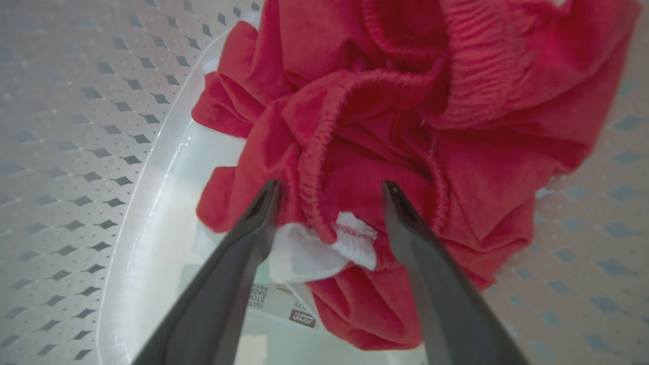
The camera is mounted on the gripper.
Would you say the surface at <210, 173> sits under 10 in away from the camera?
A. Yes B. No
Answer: A.
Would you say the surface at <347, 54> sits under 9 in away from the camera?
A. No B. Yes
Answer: B.
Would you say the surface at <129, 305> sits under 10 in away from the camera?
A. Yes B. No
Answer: A.
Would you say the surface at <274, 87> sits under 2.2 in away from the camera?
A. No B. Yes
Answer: A.
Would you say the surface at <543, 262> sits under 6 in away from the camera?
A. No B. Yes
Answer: B.
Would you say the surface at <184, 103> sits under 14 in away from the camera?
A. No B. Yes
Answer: B.
